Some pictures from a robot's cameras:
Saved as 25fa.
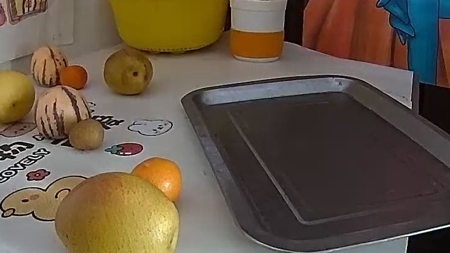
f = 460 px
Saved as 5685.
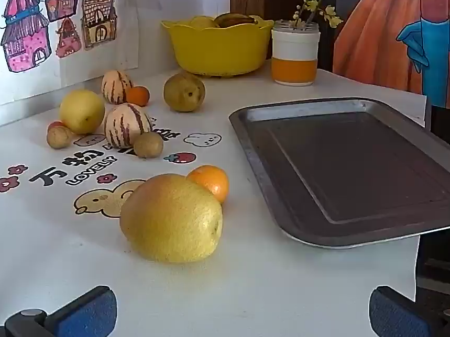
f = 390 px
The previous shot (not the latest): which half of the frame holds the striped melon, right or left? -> left
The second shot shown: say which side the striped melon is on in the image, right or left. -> left
